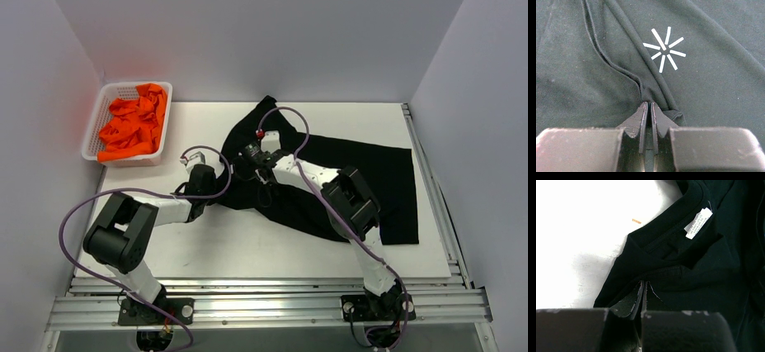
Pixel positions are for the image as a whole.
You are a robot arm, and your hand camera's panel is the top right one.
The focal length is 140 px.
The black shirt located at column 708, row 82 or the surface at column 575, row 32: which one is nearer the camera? surface at column 575, row 32
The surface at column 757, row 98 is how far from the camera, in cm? 20.2
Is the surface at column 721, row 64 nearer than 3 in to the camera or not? no
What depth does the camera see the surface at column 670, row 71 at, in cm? 17.1
